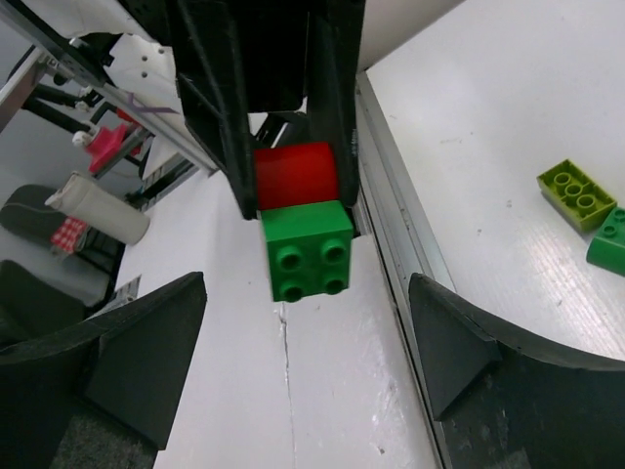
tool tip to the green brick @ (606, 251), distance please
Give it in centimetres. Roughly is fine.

Right now, the green brick @ (606, 251) is 28cm from the gripper tips.

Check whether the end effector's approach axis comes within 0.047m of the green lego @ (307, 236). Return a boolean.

True

